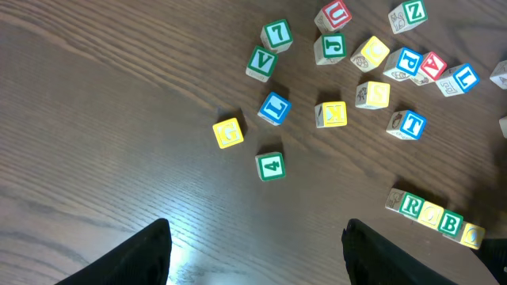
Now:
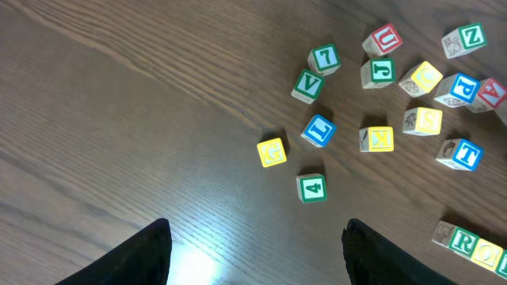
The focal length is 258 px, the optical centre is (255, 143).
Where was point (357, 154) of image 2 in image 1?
[314, 130]
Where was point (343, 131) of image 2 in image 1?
[299, 108]
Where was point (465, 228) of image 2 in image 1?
[412, 193]
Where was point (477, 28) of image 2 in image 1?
[418, 3]
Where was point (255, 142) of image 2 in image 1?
[211, 123]
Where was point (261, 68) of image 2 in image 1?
[212, 46]
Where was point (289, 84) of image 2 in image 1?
[243, 62]
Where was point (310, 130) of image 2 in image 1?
[265, 108]
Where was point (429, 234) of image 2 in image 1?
[383, 202]
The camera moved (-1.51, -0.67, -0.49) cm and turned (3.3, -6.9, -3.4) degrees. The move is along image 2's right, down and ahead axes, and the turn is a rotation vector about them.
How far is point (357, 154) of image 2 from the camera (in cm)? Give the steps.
Same point in image 1: (314, 130)
Lens distortion: small
Without the rotation = (314, 130) rotated by (-3.3, 6.9, 3.4) degrees = (348, 149)
Parallax in x = 348 - 357 = -9 px, too small to triangulate
Estimated depth ≈ 34.3 cm
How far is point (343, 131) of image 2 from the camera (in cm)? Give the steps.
Same point in image 1: (299, 108)
Lens distortion: small
Without the rotation = (299, 108) rotated by (-3.3, 6.9, 3.4) degrees = (333, 126)
Parallax in x = 333 - 343 = -10 px
Pixels from centre = 333 - 255 = 78 px
Depth = (focal length × move right - pixels from centre × move ahead) / parallax = (258 × (-1.51) - 78 × (-0.49)) / (-10) = (-389.58 - (-38.22)) / (-10) = -351.36 / (-10) = 35.1 cm
